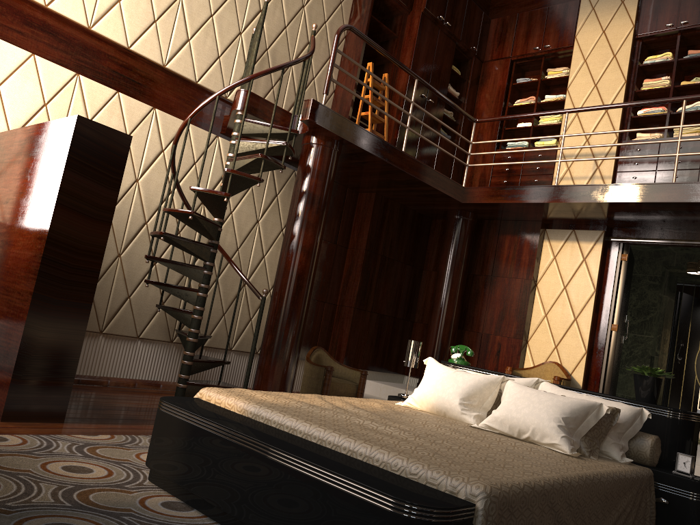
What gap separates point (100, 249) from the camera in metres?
3.21

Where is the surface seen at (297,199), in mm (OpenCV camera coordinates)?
(-410, -496, 4754)

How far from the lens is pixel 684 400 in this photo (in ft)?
22.2

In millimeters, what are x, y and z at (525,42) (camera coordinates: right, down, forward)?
(1999, -2513, 6911)

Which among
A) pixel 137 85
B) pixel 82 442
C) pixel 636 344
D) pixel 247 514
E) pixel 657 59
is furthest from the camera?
pixel 636 344

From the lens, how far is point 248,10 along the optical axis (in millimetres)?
5272

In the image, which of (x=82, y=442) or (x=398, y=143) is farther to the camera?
(x=398, y=143)

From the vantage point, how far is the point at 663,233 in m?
5.58

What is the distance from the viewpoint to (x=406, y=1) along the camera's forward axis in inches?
251

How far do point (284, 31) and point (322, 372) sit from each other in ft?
10.2

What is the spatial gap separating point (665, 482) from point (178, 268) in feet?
10.8

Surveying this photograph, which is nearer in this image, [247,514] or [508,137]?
[247,514]

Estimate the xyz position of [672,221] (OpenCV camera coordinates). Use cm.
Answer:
(281, -36, 527)

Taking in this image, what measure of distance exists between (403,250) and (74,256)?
412 centimetres

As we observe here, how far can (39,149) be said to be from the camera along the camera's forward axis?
3332 mm

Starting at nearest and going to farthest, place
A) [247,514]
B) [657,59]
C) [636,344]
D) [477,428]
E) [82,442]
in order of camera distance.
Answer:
[247,514]
[82,442]
[477,428]
[657,59]
[636,344]

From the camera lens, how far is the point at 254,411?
2408 millimetres

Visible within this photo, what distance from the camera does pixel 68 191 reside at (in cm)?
306

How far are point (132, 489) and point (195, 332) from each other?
7.20 ft

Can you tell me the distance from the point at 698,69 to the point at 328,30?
364cm

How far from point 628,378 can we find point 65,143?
20.6 ft

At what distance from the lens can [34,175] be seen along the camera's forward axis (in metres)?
3.29
